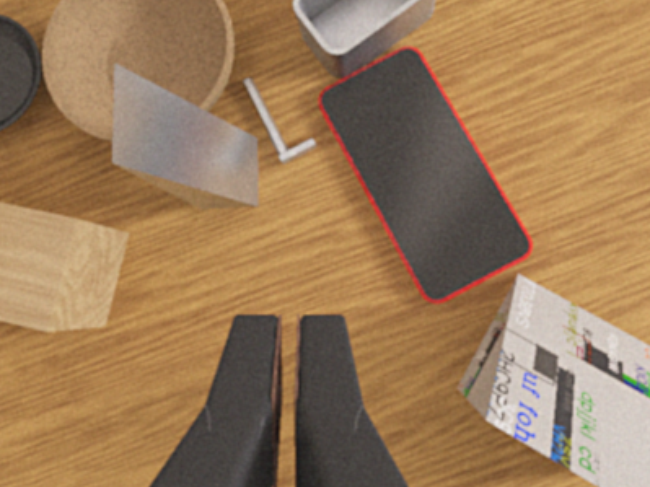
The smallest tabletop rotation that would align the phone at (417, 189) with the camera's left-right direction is 62°.
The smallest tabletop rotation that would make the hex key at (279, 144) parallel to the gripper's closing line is 63°.
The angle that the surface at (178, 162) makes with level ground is 76°.
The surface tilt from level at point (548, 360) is 55°.
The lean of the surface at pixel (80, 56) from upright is 52°.
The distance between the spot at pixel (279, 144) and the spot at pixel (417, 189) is 9.4 cm.
